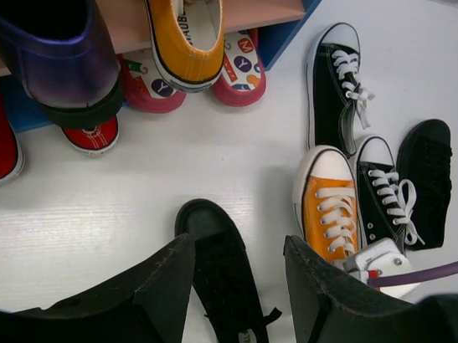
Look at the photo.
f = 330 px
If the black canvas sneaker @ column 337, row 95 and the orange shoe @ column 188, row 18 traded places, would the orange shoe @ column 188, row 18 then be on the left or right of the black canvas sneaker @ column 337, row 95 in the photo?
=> right
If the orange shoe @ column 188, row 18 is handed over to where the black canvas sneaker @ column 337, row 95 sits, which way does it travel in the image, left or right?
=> right
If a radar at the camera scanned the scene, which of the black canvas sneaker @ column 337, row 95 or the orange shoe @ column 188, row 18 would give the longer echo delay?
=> the black canvas sneaker
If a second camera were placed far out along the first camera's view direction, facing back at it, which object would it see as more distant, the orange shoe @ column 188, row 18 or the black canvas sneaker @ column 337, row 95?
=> the orange shoe
